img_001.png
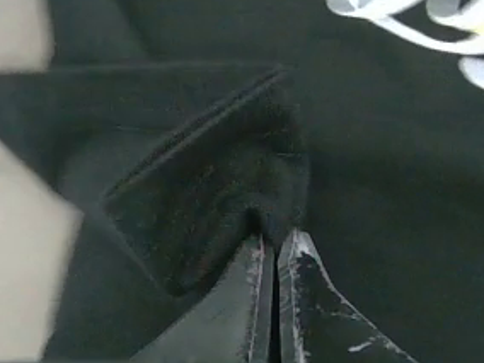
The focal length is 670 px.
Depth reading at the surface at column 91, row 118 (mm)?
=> I'd say 239mm.
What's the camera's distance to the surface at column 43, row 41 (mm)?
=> Its depth is about 259mm.
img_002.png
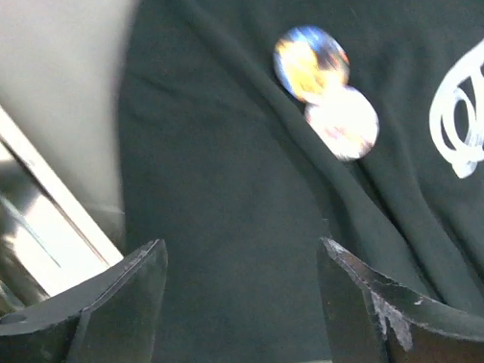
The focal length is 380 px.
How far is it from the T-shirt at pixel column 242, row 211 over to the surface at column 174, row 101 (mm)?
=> It's about 86mm.
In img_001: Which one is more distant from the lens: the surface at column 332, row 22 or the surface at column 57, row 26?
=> The surface at column 57, row 26 lies farther out.
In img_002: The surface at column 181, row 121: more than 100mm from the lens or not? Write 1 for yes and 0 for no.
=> 1
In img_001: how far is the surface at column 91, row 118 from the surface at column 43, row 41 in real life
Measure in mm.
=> My estimate is 44mm.
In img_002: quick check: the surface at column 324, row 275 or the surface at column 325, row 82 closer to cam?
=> The surface at column 324, row 275 is closest.
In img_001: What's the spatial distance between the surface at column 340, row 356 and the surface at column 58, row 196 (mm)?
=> About 182mm apart.
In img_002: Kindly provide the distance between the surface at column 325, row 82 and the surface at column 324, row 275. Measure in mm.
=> Best guess: 154mm.
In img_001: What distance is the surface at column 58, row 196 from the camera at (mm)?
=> Roughly 245mm from the viewpoint.
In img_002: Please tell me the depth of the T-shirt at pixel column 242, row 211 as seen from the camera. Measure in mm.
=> Around 261mm.
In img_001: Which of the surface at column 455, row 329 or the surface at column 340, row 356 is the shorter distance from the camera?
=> the surface at column 340, row 356
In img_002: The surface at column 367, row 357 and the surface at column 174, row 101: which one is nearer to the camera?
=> The surface at column 367, row 357 sits closer.
